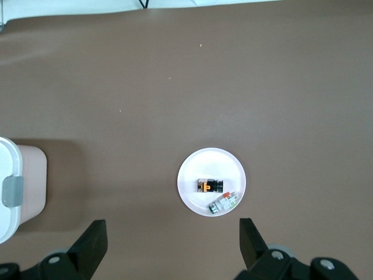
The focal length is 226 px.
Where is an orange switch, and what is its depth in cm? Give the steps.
Location: (210, 186)
Edge pixels: (197, 185), (223, 186)
Size in pixels = sqrt((223 - 197)**2 + (186 - 185)**2) = 26 px
Actual size ~ 6.7 cm
Depth = focal length * actual size / size in pixels = 226 * 6.7 / 26 = 58.2 cm
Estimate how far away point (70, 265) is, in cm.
10.0
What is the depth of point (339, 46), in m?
0.629
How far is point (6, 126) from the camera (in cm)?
64.6
